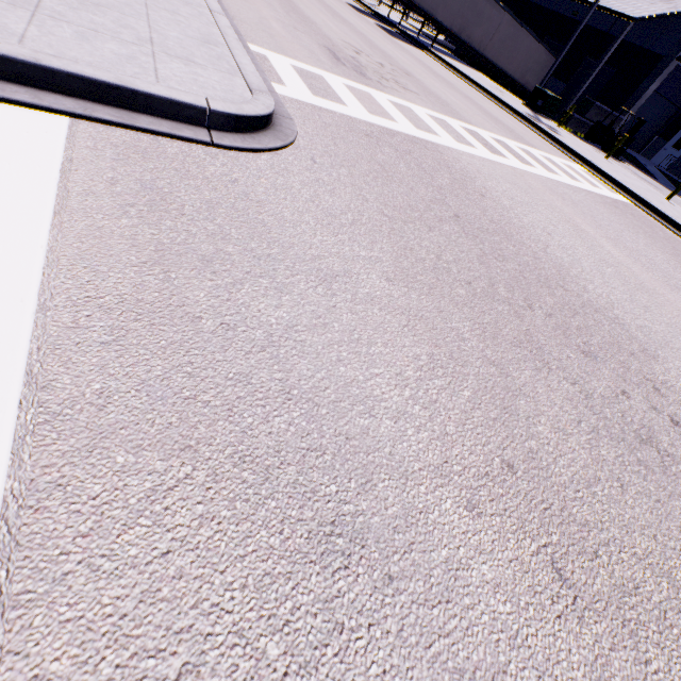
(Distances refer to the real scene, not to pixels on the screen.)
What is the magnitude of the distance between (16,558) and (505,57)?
37.2m

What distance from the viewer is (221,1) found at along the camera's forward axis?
30.7 ft

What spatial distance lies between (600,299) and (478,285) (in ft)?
9.11

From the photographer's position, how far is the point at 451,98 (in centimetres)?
1382

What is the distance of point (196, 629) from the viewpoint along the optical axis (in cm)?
144

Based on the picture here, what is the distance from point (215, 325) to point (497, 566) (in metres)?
2.42

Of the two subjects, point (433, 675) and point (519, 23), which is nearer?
point (433, 675)

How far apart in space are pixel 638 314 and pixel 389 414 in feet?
18.9

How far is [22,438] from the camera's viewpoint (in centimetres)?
164

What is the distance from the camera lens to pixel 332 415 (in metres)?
2.34

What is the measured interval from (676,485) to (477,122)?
13.0 meters

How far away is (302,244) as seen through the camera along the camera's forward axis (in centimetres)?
351

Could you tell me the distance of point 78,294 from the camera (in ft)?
7.32

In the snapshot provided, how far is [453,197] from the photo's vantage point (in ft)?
20.2

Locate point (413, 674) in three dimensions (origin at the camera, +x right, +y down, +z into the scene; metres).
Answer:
(0.34, 1.57, 1.60)

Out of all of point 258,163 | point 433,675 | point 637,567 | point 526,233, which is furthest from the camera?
point 526,233

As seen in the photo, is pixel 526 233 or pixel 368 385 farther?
pixel 526 233

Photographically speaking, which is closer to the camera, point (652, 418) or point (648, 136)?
point (652, 418)

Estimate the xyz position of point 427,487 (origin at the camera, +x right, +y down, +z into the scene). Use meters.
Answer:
(0.57, 0.97, 2.25)

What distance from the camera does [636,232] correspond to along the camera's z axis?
33.0 ft

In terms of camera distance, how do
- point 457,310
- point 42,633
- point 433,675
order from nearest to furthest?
point 42,633
point 433,675
point 457,310

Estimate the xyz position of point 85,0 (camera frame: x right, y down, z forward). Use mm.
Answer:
(-3739, -4988, 4996)

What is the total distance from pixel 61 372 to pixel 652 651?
388 centimetres
